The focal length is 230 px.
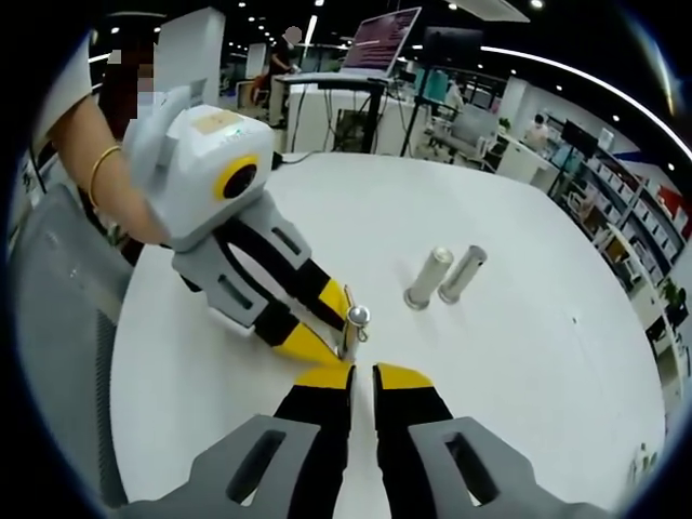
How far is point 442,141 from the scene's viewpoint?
7.331 feet

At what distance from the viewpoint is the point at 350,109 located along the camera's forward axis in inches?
60.65

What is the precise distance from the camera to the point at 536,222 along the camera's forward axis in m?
0.438

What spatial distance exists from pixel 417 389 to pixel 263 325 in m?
0.093

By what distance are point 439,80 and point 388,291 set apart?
1801mm

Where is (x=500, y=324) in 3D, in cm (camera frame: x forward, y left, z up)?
(21.1, -15.7, -6.7)

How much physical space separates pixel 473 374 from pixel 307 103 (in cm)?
193.6

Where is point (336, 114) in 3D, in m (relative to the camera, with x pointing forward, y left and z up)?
(1.544, 0.165, 1.200)

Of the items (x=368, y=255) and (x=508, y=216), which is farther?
(x=508, y=216)

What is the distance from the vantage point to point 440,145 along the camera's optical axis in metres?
2.402

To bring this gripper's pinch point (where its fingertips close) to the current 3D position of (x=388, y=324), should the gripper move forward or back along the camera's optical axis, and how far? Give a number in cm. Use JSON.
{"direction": "forward", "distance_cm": 6.9}

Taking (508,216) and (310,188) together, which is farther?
(508,216)

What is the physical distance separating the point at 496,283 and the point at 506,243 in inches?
4.65

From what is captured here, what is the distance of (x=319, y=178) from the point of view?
35.1cm

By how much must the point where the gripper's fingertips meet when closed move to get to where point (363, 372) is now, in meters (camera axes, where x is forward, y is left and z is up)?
(0.036, -0.001, -0.021)

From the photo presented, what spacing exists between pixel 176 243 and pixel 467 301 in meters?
0.259

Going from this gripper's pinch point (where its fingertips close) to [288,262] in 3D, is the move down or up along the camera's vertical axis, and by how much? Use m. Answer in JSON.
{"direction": "up", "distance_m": 0.063}

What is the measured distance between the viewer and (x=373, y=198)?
334 mm

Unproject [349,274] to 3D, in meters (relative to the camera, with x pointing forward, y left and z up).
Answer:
(0.227, 0.008, -0.010)

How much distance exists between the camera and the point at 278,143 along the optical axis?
2.391 metres

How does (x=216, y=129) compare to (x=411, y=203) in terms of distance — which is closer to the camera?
(x=216, y=129)

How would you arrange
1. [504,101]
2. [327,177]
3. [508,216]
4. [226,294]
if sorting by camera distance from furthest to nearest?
[504,101] > [508,216] > [327,177] > [226,294]

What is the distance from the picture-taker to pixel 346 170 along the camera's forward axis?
39.0cm

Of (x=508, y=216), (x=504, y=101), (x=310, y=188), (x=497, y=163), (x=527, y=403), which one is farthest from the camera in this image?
(x=504, y=101)

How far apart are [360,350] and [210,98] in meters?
4.636

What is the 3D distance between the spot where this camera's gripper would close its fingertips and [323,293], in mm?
59

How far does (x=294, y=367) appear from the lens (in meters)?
0.155
